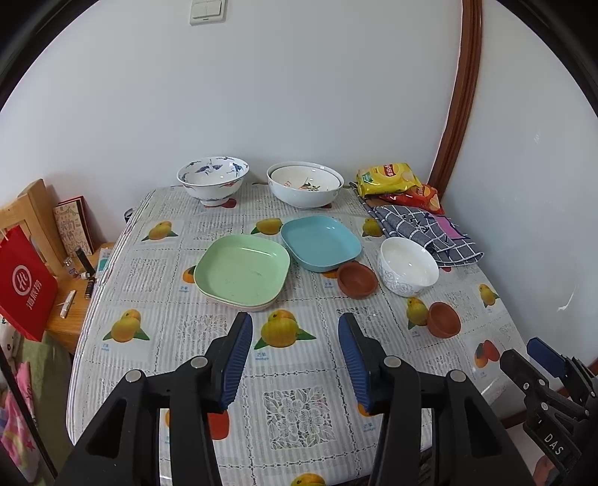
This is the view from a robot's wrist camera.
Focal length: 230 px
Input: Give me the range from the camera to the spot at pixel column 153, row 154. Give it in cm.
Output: 52.2 centimeters.
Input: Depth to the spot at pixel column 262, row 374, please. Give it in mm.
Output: 269 millimeters.
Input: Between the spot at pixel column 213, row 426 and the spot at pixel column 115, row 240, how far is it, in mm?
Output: 783 millimeters.
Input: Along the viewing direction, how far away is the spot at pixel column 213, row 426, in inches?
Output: 8.2 inches.
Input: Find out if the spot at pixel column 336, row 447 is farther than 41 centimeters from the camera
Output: No.
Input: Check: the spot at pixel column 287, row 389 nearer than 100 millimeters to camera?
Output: No.
